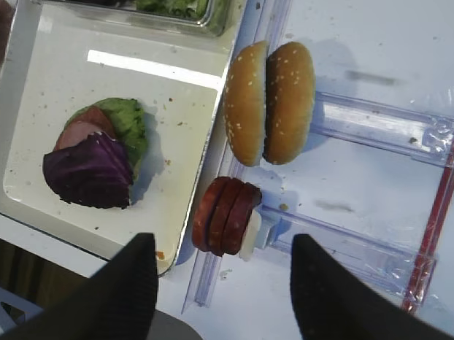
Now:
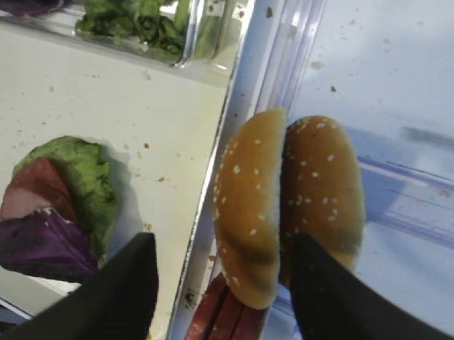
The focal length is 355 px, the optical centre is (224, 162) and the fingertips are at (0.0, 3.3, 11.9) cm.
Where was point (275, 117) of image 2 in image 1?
[262, 42]
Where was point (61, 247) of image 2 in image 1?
[107, 159]
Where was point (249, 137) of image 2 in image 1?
[247, 53]
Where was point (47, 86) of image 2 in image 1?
[100, 63]
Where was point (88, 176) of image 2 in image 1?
[127, 119]
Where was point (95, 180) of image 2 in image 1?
[132, 120]
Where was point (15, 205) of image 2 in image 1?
[72, 135]
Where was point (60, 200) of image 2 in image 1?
[108, 129]
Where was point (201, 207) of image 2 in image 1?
[212, 127]
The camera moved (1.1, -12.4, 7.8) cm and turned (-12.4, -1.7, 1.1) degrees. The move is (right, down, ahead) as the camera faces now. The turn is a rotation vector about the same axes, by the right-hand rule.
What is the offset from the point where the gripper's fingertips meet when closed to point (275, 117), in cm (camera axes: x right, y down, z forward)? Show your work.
Same point in image 1: (262, 42)
Lens distortion: small
Without the rotation = (262, 42) rotated by (12.4, 1.7, -1.1) degrees = (274, -54)
Shift in y = -54 − 117 = -171 px
Pixels from centre = -54 − 162 = -216 px
Depth = (focal length × move down − pixels from centre × move ahead) / shift = (355 × (-12.4) − (-216) × 7.8) / (-171) = (-4402 − (-1684.8)) / (-171) = -2717.2 / (-171) = 15.9 cm
Right of the camera = (x − centre x) × depth / focal length = (275 − 224) × 15.9 / 355 = 2.3 cm
Down from the camera = (y − centre y) × depth / focal length = (117 − 162) × 15.9 / 355 = -2.0 cm
Offset = (right, down, depth) − fingertips = (2.3, -2.0, 15.9) − (0.0, 3.3, 11.9) = (2.3, -5.3, 4.0) cm
Between the fingers? no
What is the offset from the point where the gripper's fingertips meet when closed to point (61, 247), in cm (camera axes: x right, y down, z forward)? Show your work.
Same point in image 1: (107, 159)
Lens distortion: small
Without the rotation = (107, 159) rotated by (12.4, 1.7, -1.1) degrees = (115, 83)
Shift in y = 83 − 247 = -164 px
Pixels from centre = 83 − 162 = -79 px
Depth = (focal length × move down − pixels from centre × move ahead) / shift = (355 × (-12.4) − (-79) × 7.8) / (-164) = (-4402 − (-616.2)) / (-164) = -3785.8 / (-164) = 23.1 cm
Right of the camera ≈ -10.4 cm
Down from the camera ≈ 5.4 cm
Offset = (right, down, depth) − fingertips = (-10.4, 5.4, 23.1) − (0.0, 3.3, 11.9) = (-10.4, 2.1, 11.2) cm
Between the fingers? no
